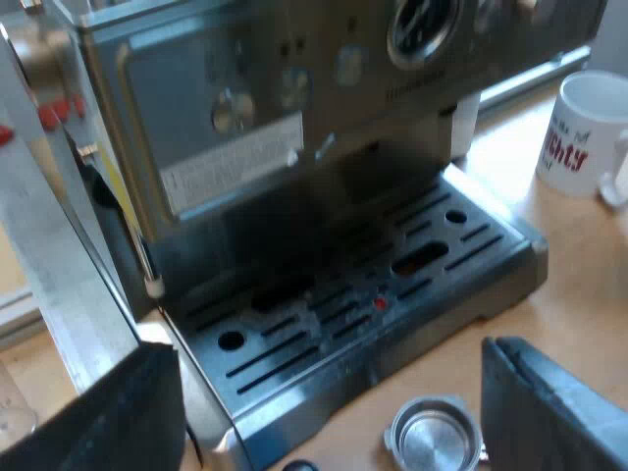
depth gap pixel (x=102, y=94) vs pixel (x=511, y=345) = 10.0cm
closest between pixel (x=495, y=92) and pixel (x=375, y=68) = Pixel (x=375, y=68)
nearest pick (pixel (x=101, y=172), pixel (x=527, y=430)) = Pixel (x=527, y=430)
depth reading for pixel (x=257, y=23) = 22.7cm
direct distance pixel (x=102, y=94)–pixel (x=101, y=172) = 8.5cm
